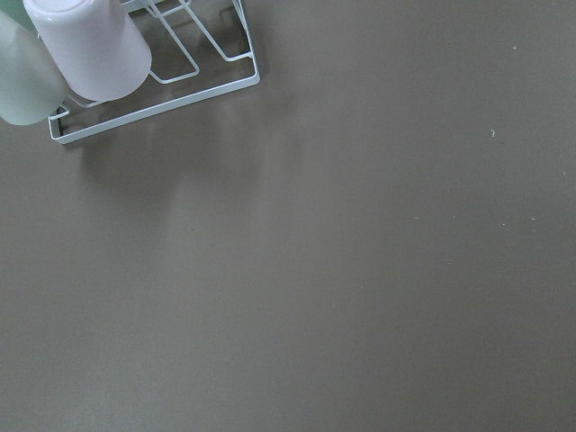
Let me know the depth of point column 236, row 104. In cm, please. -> approx. 42.7cm
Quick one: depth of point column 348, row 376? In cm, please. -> approx. 37.0cm
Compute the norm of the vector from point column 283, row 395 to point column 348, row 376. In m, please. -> approx. 0.061m
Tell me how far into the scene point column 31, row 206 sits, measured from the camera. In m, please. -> approx. 0.444m
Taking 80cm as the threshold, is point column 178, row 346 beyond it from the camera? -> no
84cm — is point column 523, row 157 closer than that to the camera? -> yes
